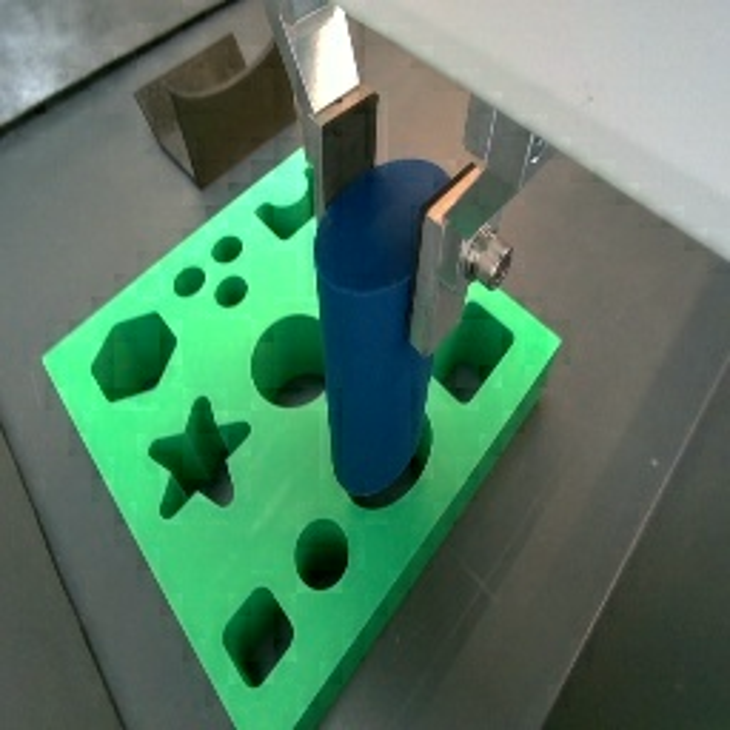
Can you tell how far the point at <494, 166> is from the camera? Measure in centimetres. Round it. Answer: 10
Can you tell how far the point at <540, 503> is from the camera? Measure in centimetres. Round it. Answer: 27
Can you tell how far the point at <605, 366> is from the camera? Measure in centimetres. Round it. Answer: 32
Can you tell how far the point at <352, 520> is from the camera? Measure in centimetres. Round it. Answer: 22
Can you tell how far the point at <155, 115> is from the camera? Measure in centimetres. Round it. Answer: 45
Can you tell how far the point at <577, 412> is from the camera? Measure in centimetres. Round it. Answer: 30
